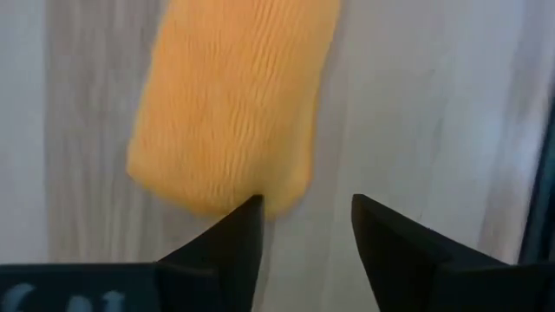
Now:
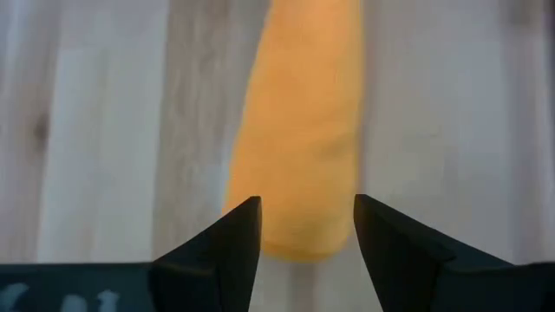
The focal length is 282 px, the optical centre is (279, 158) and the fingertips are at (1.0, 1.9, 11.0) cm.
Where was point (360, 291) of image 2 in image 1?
[318, 249]
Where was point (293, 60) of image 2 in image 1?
out of view
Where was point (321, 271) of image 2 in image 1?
[275, 227]
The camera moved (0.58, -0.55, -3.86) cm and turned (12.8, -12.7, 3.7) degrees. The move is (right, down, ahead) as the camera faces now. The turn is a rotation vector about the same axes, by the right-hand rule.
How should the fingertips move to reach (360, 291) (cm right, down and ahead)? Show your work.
Match in image 1: (318, 249)
Lens distortion: small
With the camera's turn undone = (318, 249) rotated by (-12.8, 12.7, -3.7) degrees = (403, 329)
Shift in x = 403 - 360 = 43 px
Pixels from centre = 403 - 279 = 124 px
Depth = (focal length · move right - pixels from centre · move ahead) / shift = (282 · 0.58 - 124 · (-3.86)) / 43 = (163.56 - (-478.64)) / 43 = 642.2 / 43 = 14.9 cm
Right of the camera = (x - centre x) · depth / focal length = (360 - 279) · 14.9 / 282 = 4.3 cm
Down from the camera = (y - centre y) · depth / focal length = (291 - 158) · 14.9 / 282 = 7.0 cm
Offset = (right, down, depth) - fingertips = (4.3, 7.0, 14.9) - (1.0, 1.9, 11.0) = (3.3, 5.1, 3.9) cm
Would the fingertips close on that exact spot? no
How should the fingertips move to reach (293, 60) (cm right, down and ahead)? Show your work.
Match in image 1: out of view, so can't triangulate
Depth ≈ 16.6 cm
Right of the camera = (x - centre x) · depth / focal length = (293 - 279) · 16.6 / 282 = 0.8 cm
Down from the camera = (y - centre y) · depth / focal length = (60 - 158) · 16.6 / 282 = -5.8 cm
Offset = (right, down, depth) - fingertips = (0.8, -5.8, 16.6) - (1.0, 1.9, 11.0) = (-0.2, -7.7, 5.6) cm
Would the fingertips close on that exact spot? no
